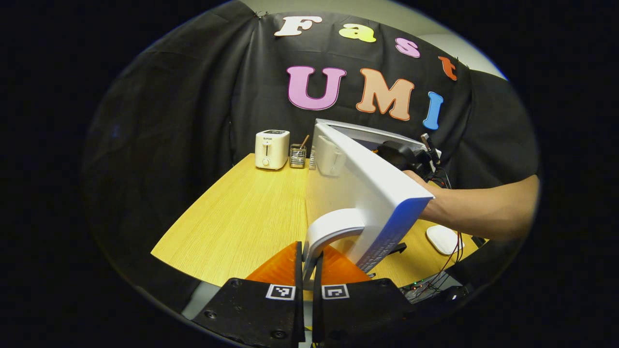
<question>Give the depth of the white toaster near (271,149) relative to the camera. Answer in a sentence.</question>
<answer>The white toaster near (271,149) appears at a camera distance of 571 millimetres.</answer>
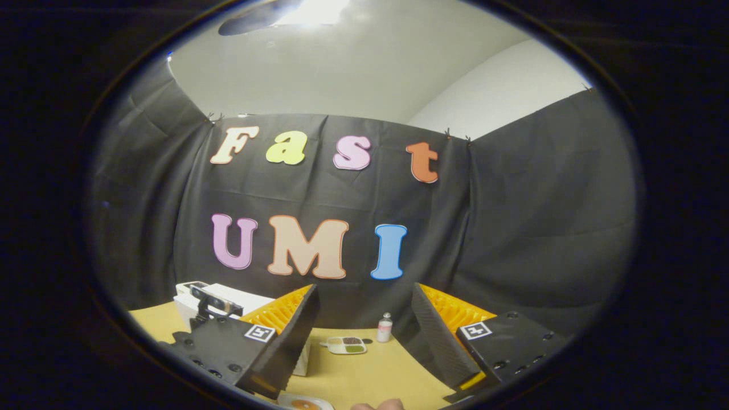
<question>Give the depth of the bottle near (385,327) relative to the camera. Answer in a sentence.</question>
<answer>The bottle near (385,327) appears at a camera distance of 615 millimetres.</answer>
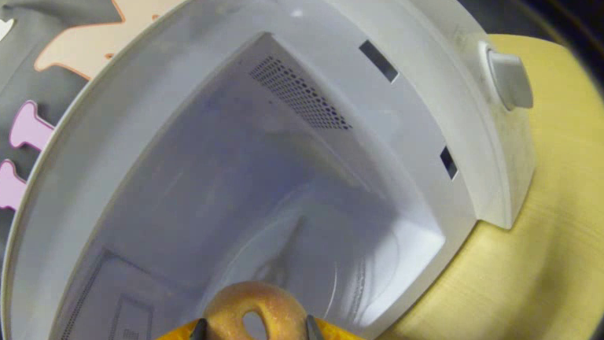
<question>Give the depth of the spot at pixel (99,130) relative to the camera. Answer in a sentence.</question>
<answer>The spot at pixel (99,130) appears at a camera distance of 60 millimetres.</answer>
